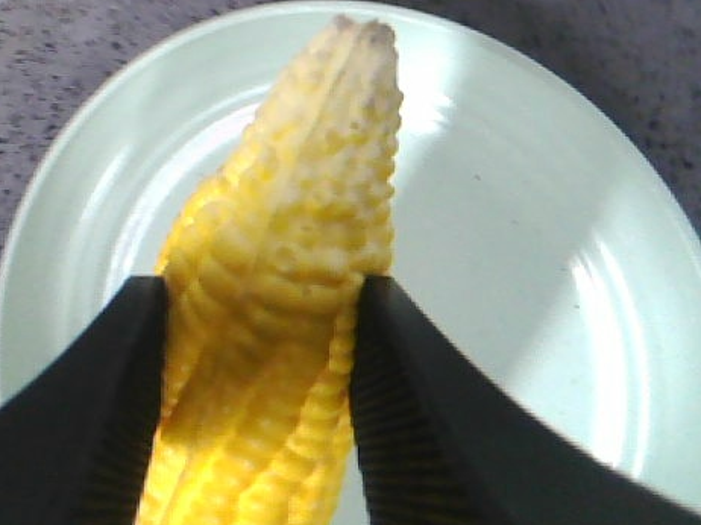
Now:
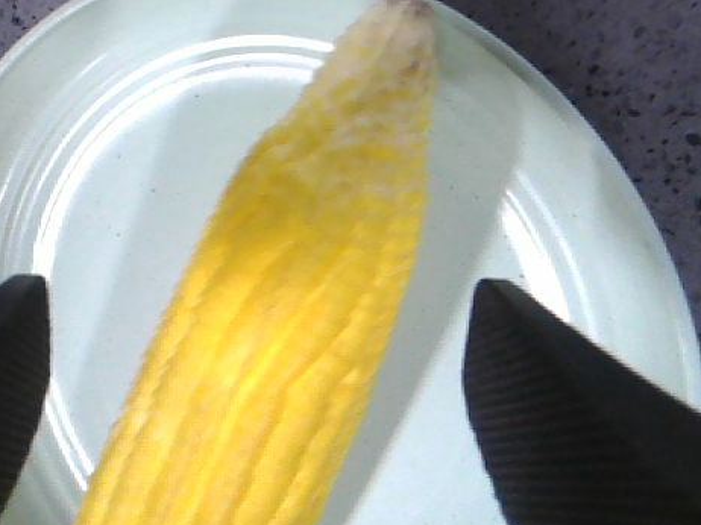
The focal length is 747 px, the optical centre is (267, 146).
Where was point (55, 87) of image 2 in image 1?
[158, 105]
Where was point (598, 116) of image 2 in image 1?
[657, 166]
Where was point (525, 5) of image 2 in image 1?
[595, 64]
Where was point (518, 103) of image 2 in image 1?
[593, 145]
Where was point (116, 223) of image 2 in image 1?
hidden
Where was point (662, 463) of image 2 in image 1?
on the gripper
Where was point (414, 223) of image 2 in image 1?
moved
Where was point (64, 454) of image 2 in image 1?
hidden
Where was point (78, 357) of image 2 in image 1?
hidden
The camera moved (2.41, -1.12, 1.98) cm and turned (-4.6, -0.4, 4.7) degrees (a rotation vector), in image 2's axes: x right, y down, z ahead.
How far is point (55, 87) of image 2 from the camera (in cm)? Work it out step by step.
Same point in image 1: (158, 105)
Lens distortion: small
Corrected for the turn = (158, 105) rotated by (4.6, 0.4, -4.7) degrees = (157, 54)
Disparity in x = 157 - 55 = 102 px
Pixels from centre = 157 - 267 = -110 px
Depth = (focal length * move right - pixels from centre * move ahead) / disparity = (747 * 2.41 - (-110) * 1.98) / 102 = (1800.27 - (-217.8)) / 102 = 2018.07 / 102 = 19.8 cm
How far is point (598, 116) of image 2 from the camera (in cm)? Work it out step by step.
Same point in image 1: (657, 166)
Lens distortion: small
Corrected for the turn = (657, 166) rotated by (4.6, 0.4, -4.7) degrees = (663, 74)
Disparity in x = 663 - 598 = 65 px
Pixels from centre = 663 - 267 = 396 px
Depth = (focal length * move right - pixels from centre * move ahead) / disparity = (747 * 2.41 - 396 * 1.98) / 65 = (1800.27 - 784.08) / 65 = 1016.19 / 65 = 15.6 cm
